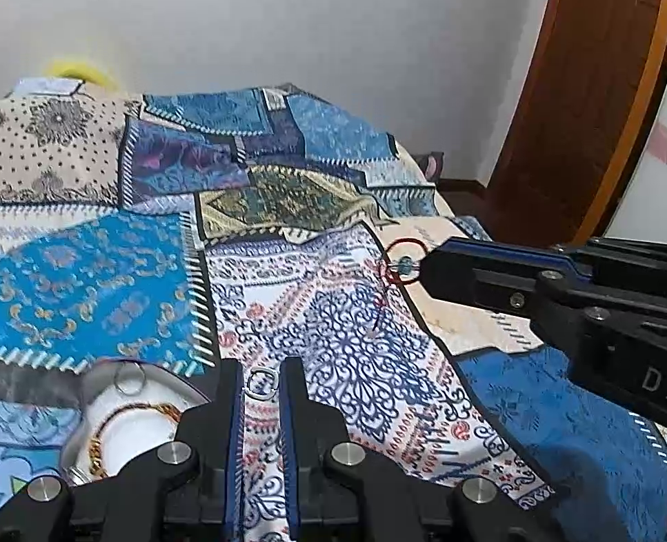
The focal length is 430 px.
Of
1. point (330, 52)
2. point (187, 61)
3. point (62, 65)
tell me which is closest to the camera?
point (62, 65)

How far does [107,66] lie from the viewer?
3.804ft

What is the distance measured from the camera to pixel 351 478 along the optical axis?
7.6cm

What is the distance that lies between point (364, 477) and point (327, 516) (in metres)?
0.011

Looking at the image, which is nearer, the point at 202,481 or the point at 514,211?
the point at 202,481

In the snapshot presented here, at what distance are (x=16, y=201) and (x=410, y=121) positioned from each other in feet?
5.831

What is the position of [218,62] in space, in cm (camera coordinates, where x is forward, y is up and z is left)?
(134.9, 75.1, 38.8)

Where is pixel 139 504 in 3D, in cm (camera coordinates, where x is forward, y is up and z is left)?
(6.1, -4.2, 3.3)

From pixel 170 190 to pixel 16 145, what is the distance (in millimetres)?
250

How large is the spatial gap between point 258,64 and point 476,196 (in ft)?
4.939

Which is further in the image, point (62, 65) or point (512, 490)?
point (62, 65)

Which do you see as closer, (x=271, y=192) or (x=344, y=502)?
(x=344, y=502)

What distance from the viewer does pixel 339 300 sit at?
0.322 meters

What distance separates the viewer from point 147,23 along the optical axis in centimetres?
113.5

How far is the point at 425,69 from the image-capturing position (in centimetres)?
175.7

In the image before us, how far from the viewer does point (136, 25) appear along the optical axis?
1.123 meters

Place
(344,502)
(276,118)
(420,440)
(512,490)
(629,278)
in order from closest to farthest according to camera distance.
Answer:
(344,502) → (629,278) → (512,490) → (420,440) → (276,118)

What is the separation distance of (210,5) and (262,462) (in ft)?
4.772

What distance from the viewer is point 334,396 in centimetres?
24.8

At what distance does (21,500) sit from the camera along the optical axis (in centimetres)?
5.3

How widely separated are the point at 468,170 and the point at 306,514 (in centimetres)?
245.8

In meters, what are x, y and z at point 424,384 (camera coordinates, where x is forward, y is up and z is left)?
(0.272, -0.075, -0.062)

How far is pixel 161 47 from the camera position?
1.215 m
